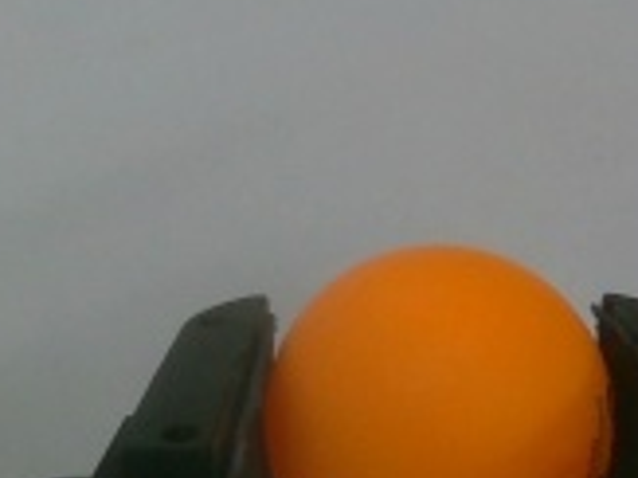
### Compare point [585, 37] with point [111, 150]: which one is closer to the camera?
Point [111, 150] sits closer.

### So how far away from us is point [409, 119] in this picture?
Approximately 271 millimeters.

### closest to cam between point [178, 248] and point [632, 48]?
Looks like point [178, 248].

